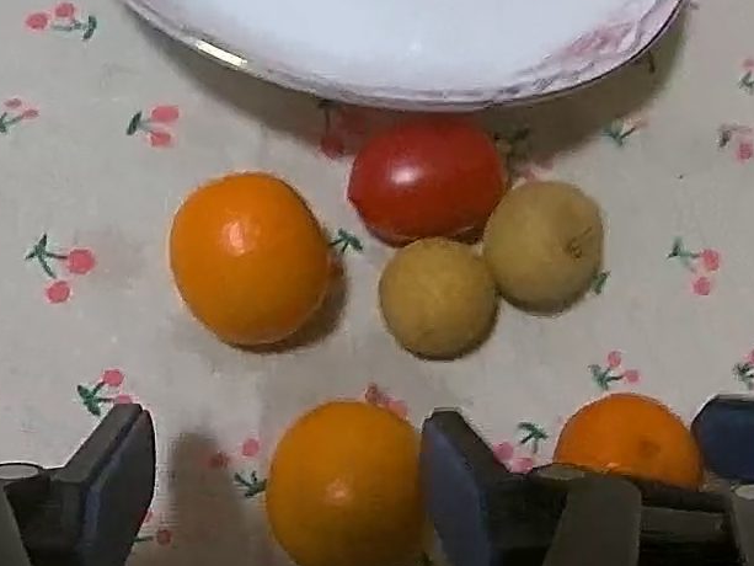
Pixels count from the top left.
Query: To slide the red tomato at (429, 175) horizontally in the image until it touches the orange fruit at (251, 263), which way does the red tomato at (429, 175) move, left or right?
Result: Left.
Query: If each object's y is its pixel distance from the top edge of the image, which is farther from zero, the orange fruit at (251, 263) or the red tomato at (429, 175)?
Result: The orange fruit.
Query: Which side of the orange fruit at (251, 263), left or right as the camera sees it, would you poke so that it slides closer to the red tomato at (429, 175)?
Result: Left.
